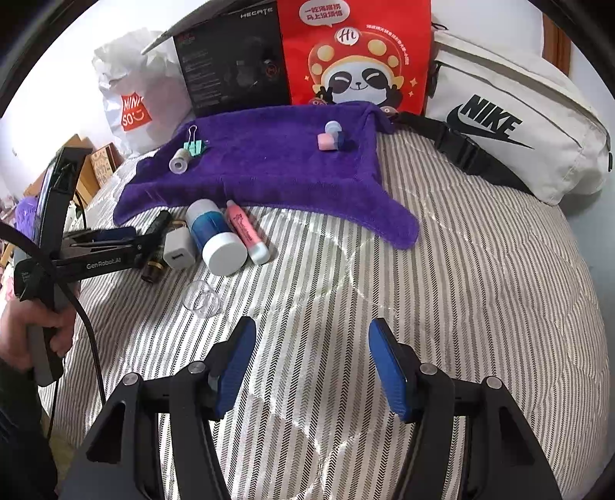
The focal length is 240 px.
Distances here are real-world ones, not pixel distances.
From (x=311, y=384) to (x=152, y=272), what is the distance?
0.18 metres

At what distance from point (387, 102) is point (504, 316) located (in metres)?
0.35

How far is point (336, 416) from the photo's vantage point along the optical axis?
0.407ft

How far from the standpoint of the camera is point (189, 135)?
0.34 m

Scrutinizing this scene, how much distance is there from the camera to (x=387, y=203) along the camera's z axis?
184 millimetres

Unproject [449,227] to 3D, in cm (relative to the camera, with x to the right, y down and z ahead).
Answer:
(13.3, -3.4, 20.2)

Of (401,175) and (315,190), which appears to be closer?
(315,190)

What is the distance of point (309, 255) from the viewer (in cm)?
19.7

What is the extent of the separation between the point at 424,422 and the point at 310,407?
0.10m

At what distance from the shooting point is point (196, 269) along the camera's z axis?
201 mm

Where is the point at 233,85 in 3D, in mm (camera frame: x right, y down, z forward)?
(-145, -323, 330)

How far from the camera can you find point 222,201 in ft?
0.78

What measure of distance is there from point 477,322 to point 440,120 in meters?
0.32

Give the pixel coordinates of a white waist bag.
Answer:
[511,119]

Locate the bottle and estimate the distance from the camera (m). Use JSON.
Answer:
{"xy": [216, 235], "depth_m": 0.175}

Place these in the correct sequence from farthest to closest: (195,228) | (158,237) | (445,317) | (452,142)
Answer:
1. (452,142)
2. (158,237)
3. (195,228)
4. (445,317)

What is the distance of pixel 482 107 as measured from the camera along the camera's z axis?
8.43 inches

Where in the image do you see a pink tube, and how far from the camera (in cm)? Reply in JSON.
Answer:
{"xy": [245, 231], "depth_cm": 20.5}

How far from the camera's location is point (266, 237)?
21.4cm

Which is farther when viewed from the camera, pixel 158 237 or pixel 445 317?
pixel 158 237
